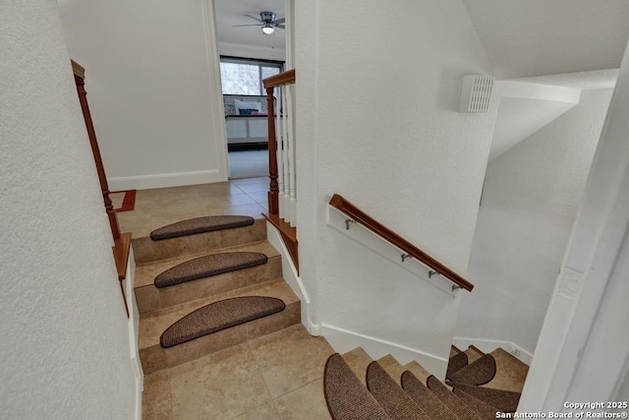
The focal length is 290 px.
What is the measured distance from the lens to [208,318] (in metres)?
1.76

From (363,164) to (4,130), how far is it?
1.35 metres

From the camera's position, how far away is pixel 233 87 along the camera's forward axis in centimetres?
734

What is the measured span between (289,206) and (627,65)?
173cm

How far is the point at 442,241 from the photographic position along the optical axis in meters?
2.17

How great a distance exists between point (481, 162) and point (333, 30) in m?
1.43

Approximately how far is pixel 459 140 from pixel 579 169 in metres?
1.64

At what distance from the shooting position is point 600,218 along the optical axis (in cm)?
43

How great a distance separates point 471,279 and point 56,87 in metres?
4.14

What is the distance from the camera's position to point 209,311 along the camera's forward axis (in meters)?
1.81

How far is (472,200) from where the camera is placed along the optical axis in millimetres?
2189

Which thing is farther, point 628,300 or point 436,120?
point 436,120

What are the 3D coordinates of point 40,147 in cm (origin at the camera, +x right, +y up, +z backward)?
(-61, 14, -66)

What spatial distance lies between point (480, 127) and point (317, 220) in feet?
4.30

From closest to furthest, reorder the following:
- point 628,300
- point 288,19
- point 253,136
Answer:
point 628,300 < point 288,19 < point 253,136

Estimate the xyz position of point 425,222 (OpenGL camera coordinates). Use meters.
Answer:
(0.76, -0.09, -2.01)

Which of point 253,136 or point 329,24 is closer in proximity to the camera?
point 329,24

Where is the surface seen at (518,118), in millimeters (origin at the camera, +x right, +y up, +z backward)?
(1726, 773, -2480)

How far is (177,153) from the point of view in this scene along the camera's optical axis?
3133mm

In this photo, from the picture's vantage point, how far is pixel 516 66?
6.00 ft

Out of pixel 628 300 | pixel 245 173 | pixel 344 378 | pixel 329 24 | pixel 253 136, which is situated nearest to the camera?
pixel 628 300

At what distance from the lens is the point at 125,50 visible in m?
2.68

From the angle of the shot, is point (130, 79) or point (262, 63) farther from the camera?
point (262, 63)
